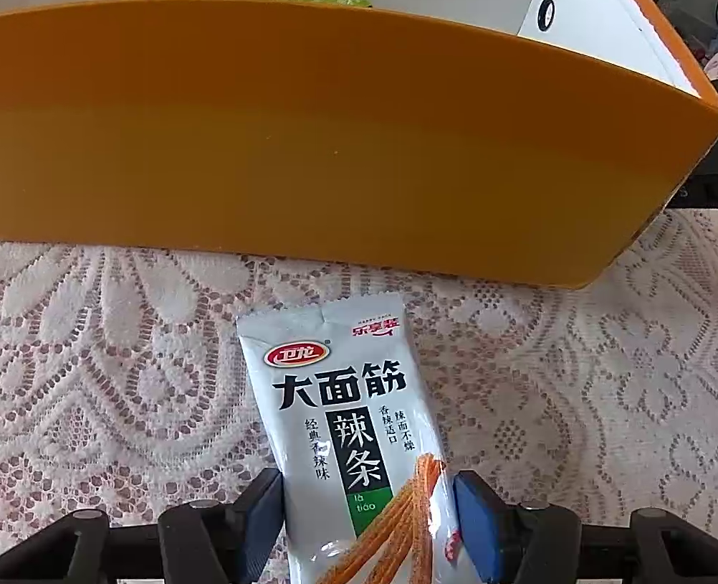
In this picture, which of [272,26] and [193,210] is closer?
[272,26]

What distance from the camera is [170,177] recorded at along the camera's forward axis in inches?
6.90

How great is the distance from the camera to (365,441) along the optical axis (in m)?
0.136

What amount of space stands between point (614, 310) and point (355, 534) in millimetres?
197

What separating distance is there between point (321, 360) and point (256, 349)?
1.9 cm

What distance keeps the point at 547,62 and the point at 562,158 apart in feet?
0.129

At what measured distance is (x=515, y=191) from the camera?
0.179 metres

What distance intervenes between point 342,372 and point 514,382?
0.099 meters

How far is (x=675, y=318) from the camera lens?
0.267 m

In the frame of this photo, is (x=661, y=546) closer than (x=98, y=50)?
Yes

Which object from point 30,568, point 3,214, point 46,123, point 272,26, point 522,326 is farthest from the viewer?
point 522,326

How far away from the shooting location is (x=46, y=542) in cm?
7.5

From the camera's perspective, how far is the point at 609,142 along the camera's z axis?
15.5 centimetres

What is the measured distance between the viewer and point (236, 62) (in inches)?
5.36

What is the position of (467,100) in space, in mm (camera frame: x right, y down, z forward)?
(31, -56, 146)

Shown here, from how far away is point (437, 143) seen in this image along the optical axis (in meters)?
0.162

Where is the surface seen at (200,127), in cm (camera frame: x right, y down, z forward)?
(-4.9, -5.2, 15.6)

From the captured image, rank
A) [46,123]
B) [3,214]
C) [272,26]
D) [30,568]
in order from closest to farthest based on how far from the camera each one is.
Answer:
[30,568]
[272,26]
[46,123]
[3,214]

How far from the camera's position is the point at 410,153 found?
166 mm

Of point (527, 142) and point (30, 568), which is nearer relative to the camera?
point (30, 568)

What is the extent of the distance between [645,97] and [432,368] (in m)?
0.131

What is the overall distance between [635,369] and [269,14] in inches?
8.93

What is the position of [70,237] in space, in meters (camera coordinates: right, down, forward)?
(-0.121, -0.026, 0.202)
